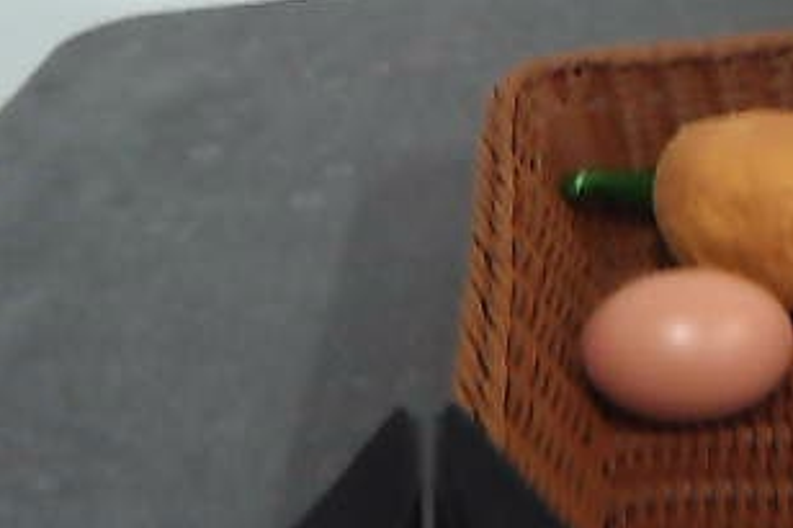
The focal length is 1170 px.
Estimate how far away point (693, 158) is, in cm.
36.7
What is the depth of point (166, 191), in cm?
53.2
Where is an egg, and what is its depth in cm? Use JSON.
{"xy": [686, 341], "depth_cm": 31.7}
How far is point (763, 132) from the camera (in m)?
0.363
